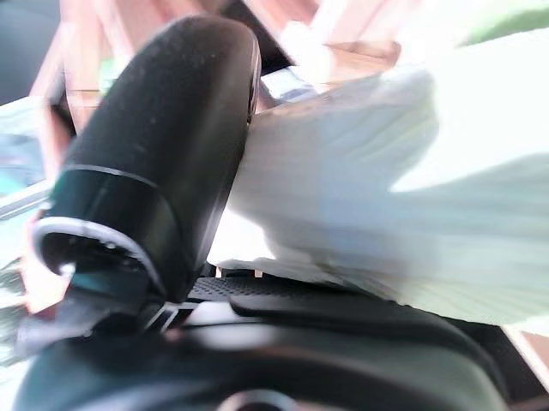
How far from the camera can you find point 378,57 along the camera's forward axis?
303mm

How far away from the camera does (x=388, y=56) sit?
31.1cm

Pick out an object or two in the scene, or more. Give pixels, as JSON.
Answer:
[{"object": "white stalk", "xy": [386, 198]}]

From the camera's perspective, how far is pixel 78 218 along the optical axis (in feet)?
0.154

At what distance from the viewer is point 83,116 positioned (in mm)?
593

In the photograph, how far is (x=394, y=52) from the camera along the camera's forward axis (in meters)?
0.315
